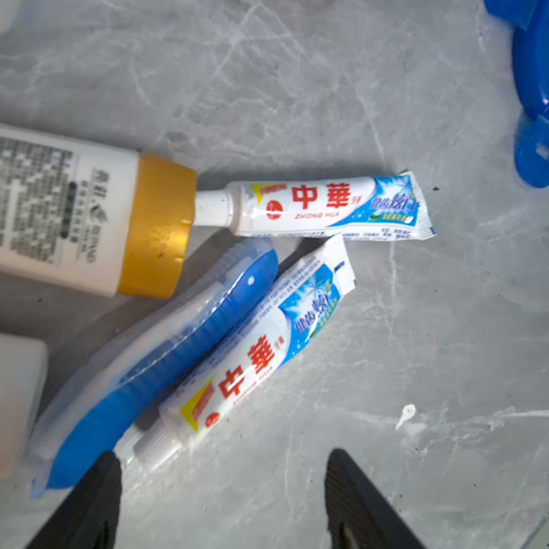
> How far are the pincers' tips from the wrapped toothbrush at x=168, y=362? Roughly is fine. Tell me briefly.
38 mm, roughly.
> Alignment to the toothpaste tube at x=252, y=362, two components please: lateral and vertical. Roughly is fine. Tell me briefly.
About 10 mm to the right and 1 mm up.
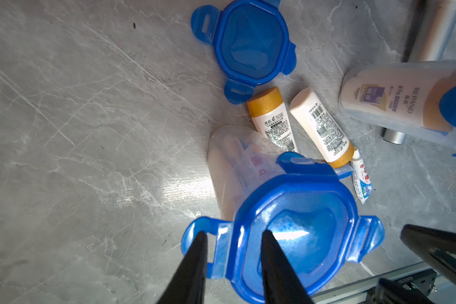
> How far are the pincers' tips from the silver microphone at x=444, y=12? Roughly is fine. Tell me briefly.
361 mm, roughly.
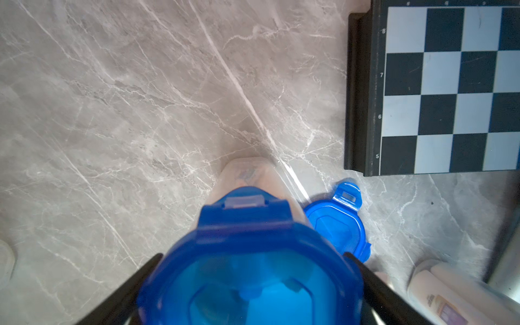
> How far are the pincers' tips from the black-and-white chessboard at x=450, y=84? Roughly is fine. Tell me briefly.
231 mm, roughly.
